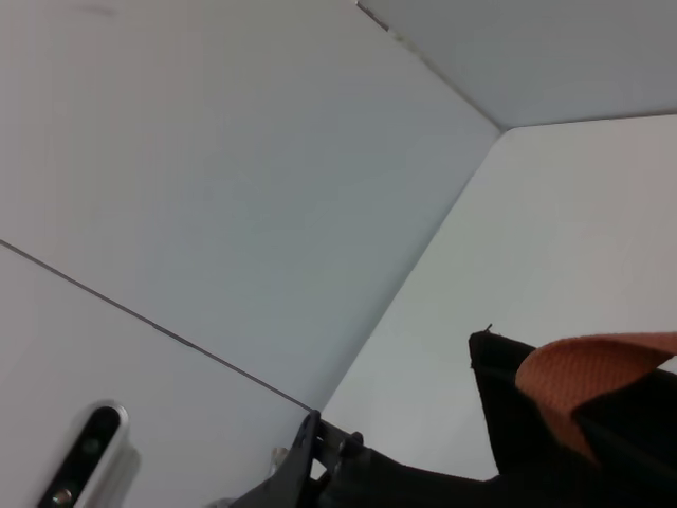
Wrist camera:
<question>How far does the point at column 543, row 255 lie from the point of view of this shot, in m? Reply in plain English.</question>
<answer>The camera is separated from the point at column 543, row 255 by 0.565 meters.</answer>
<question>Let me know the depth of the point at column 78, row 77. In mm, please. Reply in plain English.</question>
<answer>From the viewpoint of this photo, the point at column 78, row 77 is 602 millimeters away.</answer>
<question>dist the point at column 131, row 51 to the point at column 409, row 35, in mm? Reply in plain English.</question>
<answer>distance from the point at column 131, row 51 to the point at column 409, row 35 is roughly 283 millimeters</answer>
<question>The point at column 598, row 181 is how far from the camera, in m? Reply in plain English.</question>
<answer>The range from the camera to the point at column 598, row 181 is 0.561 meters.</answer>
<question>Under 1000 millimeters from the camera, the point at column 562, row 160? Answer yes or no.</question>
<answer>Yes</answer>
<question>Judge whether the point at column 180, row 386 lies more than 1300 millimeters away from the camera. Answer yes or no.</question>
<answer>No</answer>
